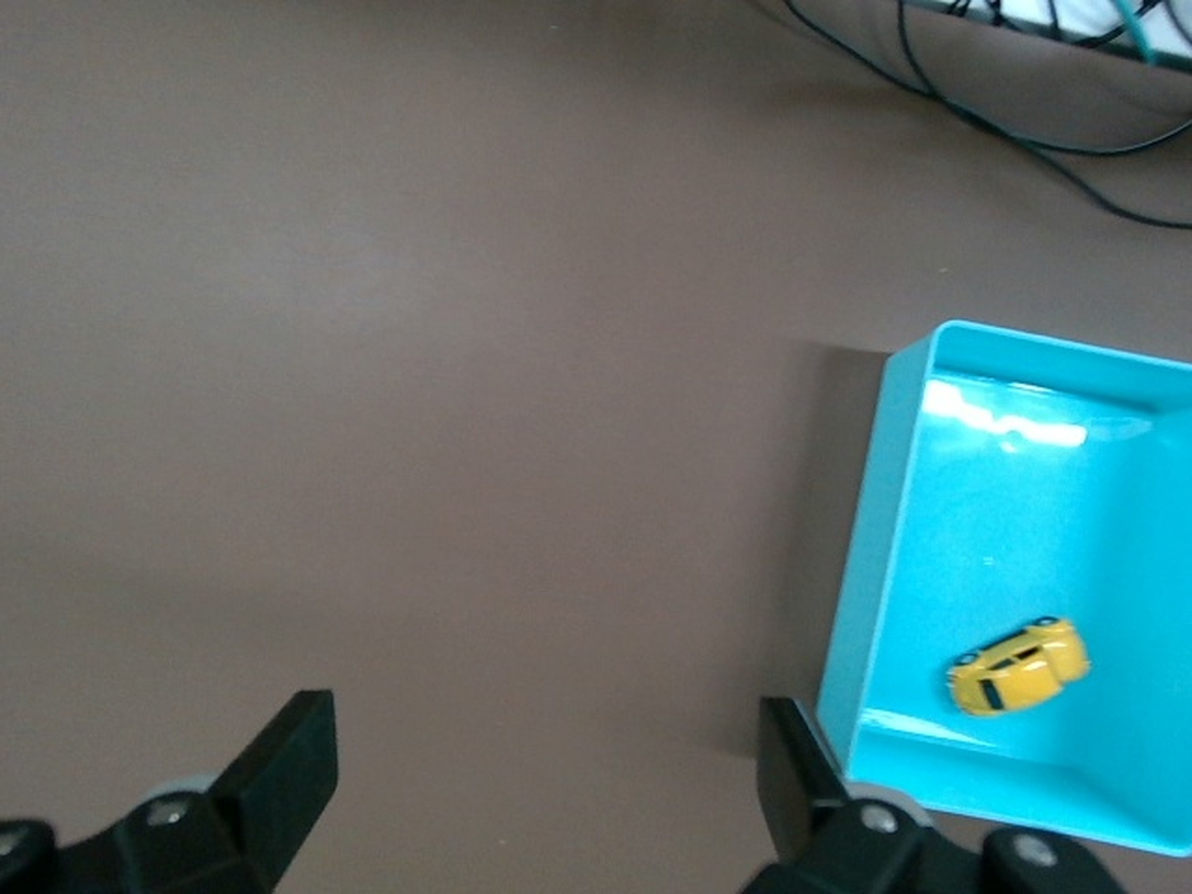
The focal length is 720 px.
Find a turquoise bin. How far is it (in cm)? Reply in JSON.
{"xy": [1029, 485], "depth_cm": 56.7}
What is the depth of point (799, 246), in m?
0.568
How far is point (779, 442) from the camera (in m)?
0.571
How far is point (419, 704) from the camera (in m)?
0.575
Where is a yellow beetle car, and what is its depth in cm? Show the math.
Pixel: (1025, 669)
Opposite edges: (956, 700), (1081, 641)
Size in pixels = sqrt((1081 - 956)^2 + (700 - 641)^2) = 138 px
Real size ≈ 10.3 cm
Depth = focal length * real size / size in pixels = 720 * 10.3 / 138 = 53.7 cm
